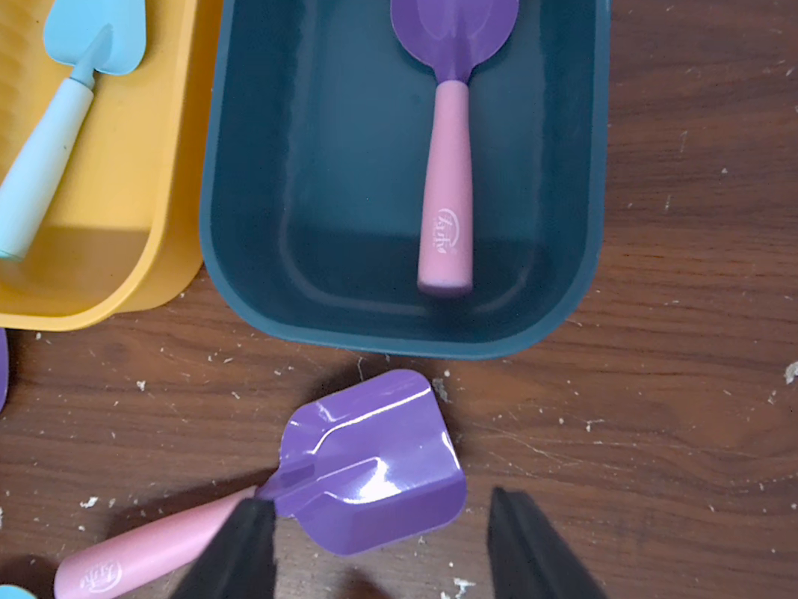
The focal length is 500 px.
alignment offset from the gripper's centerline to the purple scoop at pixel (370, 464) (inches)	right: 0.2 / down: 4.2
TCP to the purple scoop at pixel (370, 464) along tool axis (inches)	4.2
